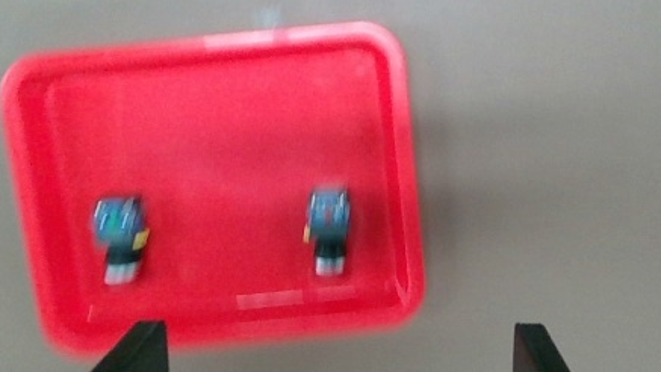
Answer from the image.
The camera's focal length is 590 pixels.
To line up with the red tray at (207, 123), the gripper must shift left.
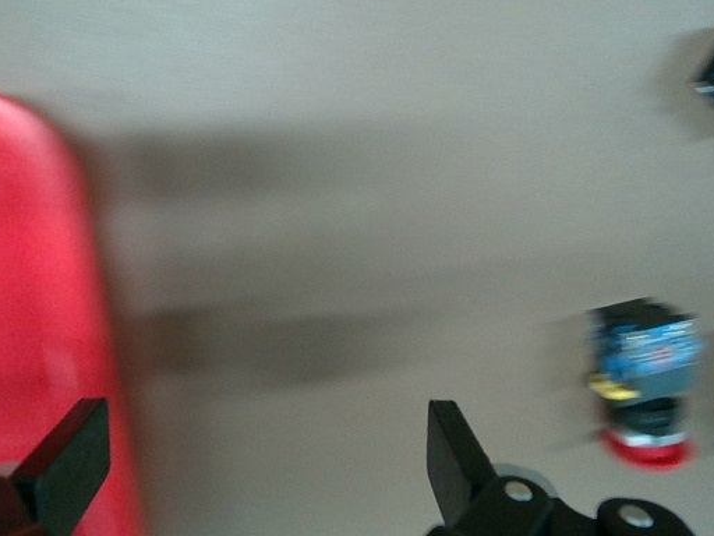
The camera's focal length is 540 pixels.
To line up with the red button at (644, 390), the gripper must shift right.
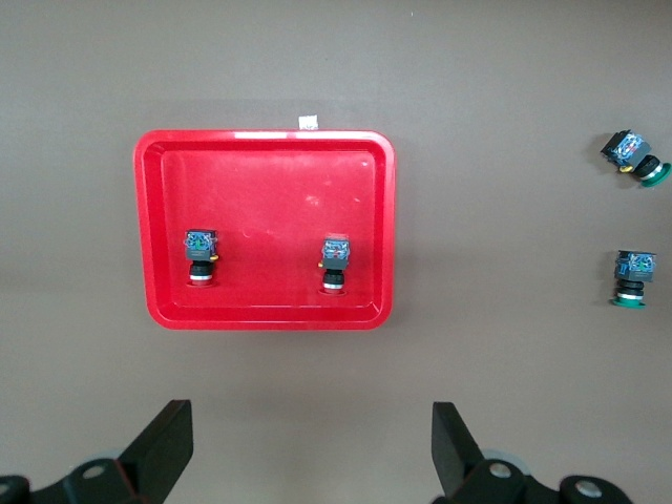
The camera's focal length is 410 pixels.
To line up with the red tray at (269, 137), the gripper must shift left.
